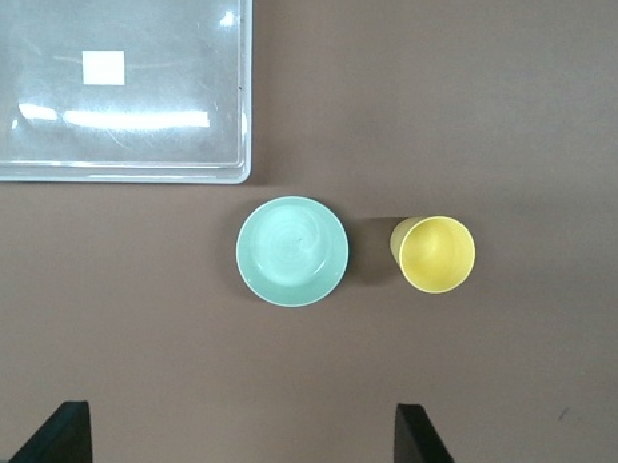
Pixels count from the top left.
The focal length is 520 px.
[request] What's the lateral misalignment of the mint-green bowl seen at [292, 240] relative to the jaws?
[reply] right: 3 centimeters
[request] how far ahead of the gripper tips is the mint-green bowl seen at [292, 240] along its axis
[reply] 43 centimeters
